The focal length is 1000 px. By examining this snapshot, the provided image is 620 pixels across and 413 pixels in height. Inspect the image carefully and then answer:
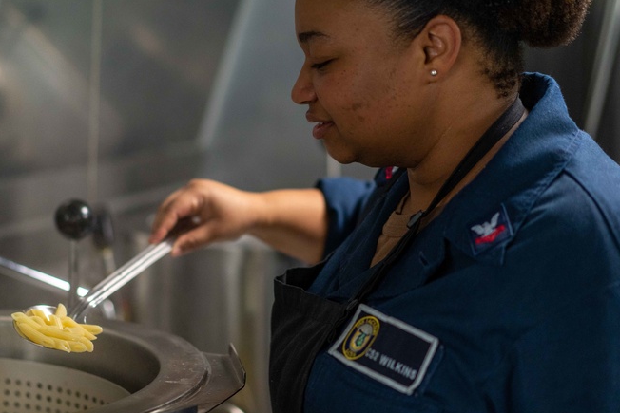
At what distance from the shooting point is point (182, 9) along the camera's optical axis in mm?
2170

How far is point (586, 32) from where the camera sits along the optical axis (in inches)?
94.4

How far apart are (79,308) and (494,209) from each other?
49cm

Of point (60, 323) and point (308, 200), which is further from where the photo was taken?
point (308, 200)

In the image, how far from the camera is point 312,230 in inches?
56.6

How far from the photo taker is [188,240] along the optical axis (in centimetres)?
138

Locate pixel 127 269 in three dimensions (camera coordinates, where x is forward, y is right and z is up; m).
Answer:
(1.19, -0.22, -0.08)

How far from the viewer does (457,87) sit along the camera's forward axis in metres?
0.92

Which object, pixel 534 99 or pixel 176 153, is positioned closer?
pixel 534 99

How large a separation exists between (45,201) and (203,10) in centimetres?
62

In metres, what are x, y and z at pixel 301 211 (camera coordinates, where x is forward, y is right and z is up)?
(1.42, -0.01, -0.01)

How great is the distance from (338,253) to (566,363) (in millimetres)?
394

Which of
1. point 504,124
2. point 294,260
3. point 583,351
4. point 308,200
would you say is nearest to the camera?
point 583,351

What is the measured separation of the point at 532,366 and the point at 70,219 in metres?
0.76

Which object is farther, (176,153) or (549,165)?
(176,153)

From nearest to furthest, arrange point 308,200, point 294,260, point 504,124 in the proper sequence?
point 504,124 → point 308,200 → point 294,260

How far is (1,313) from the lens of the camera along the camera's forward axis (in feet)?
3.81

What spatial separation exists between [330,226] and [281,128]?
998 mm

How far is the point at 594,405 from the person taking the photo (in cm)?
78

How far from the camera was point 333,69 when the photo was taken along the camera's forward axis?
922 millimetres

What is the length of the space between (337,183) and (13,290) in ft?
2.21

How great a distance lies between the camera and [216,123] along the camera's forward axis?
2507 mm

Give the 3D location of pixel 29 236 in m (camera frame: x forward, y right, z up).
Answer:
(1.85, -0.53, -0.06)
